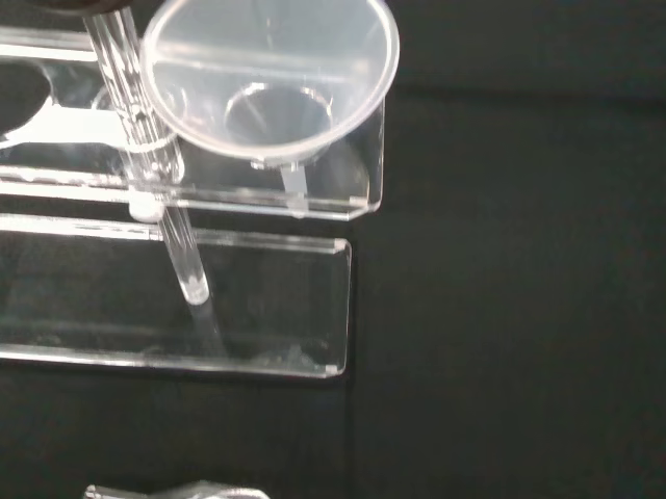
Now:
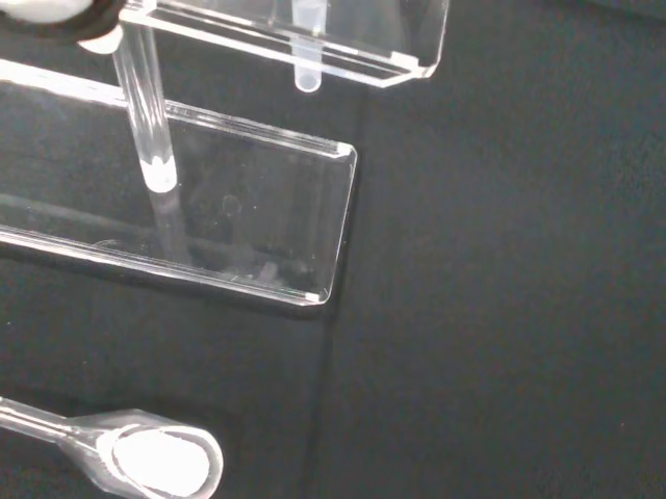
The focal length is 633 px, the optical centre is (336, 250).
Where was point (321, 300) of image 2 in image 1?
[339, 370]
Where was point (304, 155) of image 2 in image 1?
[308, 255]
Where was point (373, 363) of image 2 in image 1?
[388, 417]
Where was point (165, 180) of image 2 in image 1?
[201, 293]
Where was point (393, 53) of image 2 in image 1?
[351, 197]
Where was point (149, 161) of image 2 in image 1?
[186, 281]
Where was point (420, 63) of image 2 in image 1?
[369, 202]
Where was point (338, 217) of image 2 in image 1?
[342, 300]
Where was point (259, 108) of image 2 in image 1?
[266, 221]
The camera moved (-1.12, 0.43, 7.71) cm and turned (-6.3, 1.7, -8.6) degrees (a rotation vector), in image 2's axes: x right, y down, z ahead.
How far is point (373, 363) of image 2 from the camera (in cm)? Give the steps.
In image 1: (388, 417)
Lens distortion: small
Corrected for the turn = (388, 417) rotated by (6.3, -1.7, 8.6) degrees = (348, 349)
Parallax in x = 348 − 373 = -25 px
Pixels from centre = 348 − 336 = 12 px
Depth = (focal length × move right − pixels from centre × move ahead) ÷ parallax = (633 × (-1.12) − 12 × 7.71) ÷ (-25) = (-708.96 − 92.52) ÷ (-25) = -801.48 ÷ (-25) = 32.1 cm
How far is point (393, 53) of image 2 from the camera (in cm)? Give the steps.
In image 1: (351, 197)
Lens distortion: small
Corrected for the turn = (351, 197) rotated by (6.3, -1.7, 8.6) degrees = (345, 128)
Parallax in y = 128 − 53 = 75 px
Pixels from centre = 128 − 250 = -122 px
Depth = (focal length × move down − pixels from centre × move ahead) ÷ parallax = (633 × 0.43 − (-122) × 7.71) ÷ 75 = (272.19 − (-940.62)) ÷ 75 = 1212.81 ÷ 75 = 16.2 cm
